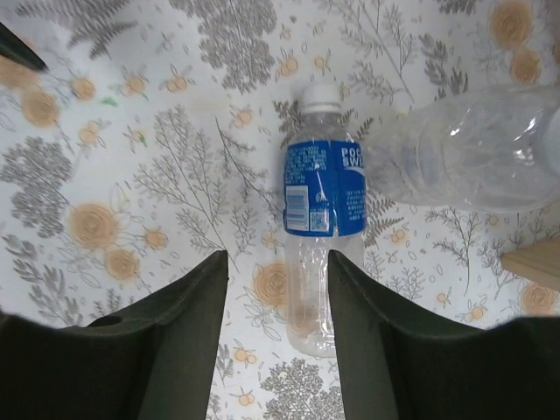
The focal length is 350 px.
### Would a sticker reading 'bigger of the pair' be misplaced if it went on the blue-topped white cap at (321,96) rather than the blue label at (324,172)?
Yes.

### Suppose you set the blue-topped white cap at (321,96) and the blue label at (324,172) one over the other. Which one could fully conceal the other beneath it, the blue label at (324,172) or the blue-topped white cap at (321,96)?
The blue label.

